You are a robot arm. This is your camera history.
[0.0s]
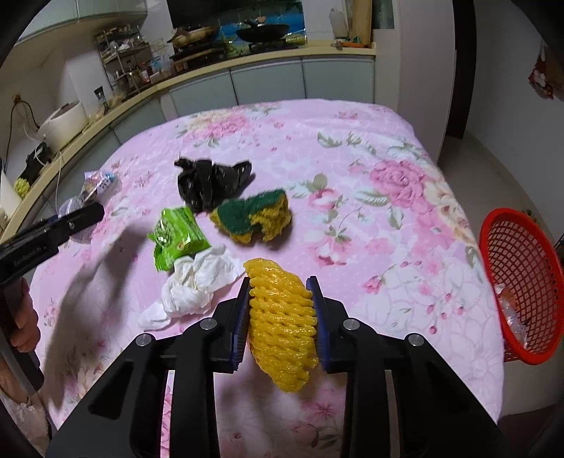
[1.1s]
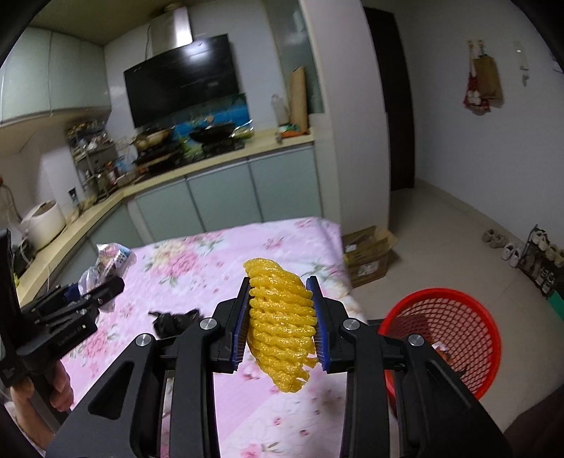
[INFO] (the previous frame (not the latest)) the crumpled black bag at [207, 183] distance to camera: 19.4 centimeters.
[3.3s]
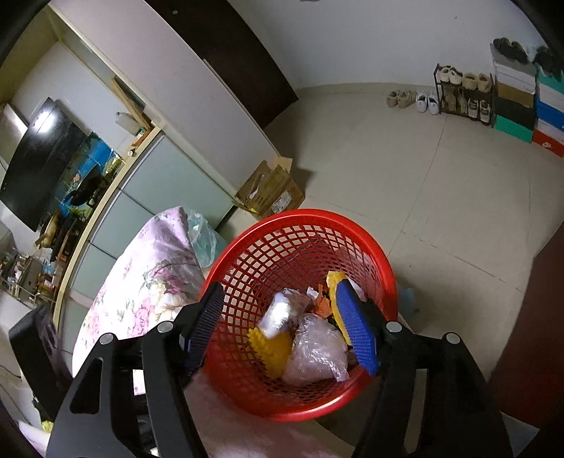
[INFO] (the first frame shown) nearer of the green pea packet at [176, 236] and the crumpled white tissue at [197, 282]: The crumpled white tissue.
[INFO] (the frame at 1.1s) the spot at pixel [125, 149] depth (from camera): 136.0 centimeters.
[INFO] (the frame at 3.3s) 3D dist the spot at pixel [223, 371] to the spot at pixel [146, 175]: 114.0 centimeters.
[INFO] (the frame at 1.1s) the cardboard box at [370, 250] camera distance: 105.9 centimeters.
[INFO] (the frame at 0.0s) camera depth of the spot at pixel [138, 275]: 17.5 centimeters.
